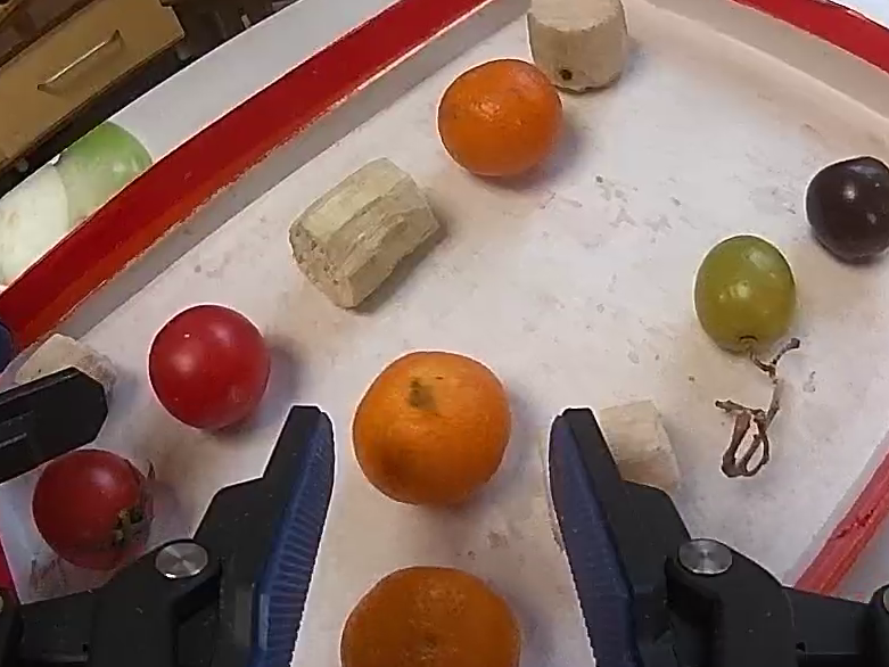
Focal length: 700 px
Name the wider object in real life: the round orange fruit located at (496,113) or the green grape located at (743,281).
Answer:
the round orange fruit
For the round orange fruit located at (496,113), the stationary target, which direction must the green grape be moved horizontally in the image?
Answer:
left
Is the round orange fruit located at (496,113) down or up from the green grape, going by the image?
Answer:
up
